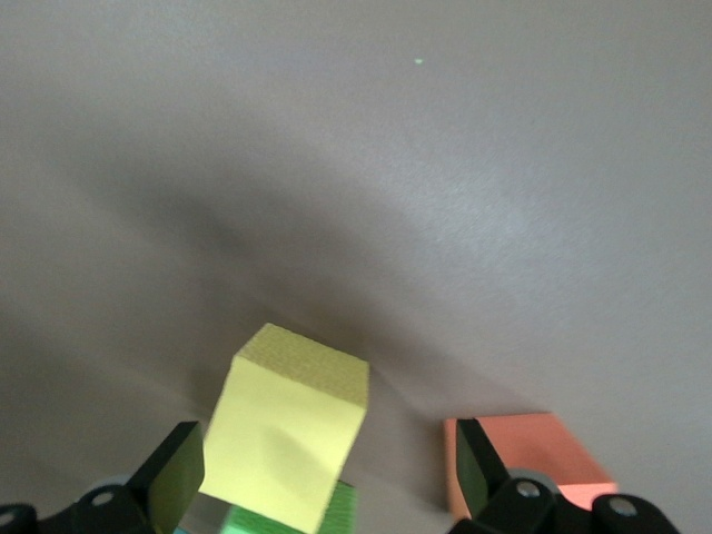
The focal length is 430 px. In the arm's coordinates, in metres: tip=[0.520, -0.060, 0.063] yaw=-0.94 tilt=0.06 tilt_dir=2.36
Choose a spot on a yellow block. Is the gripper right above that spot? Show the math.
Yellow block: at (290, 439)
Going straight down, the gripper lands at: (330, 423)
Offset right in the image ≈ -0.016 m
Offset up in the image ≈ -0.006 m
Image right, in the arm's axes = (cos(yaw), sin(yaw)) = (cos(-0.94), sin(-0.94)) = (0.590, -0.808)
Image up, in the arm's axes = (-sin(yaw), cos(yaw)) = (0.808, 0.590)
Move = offset right * image right + offset up * image up = -0.016 * (0.590, -0.808) + (-0.006) * (0.808, 0.590) = (-0.014, 0.009) m
New position = tip + move = (0.520, -0.060) + (-0.014, 0.009) = (0.506, -0.051) m
Distance to move = sqrt((-0.014)^2 + 0.009^2) = 0.017 m
Lined up (within 0.02 m)? 0.017 < 0.02, so yes
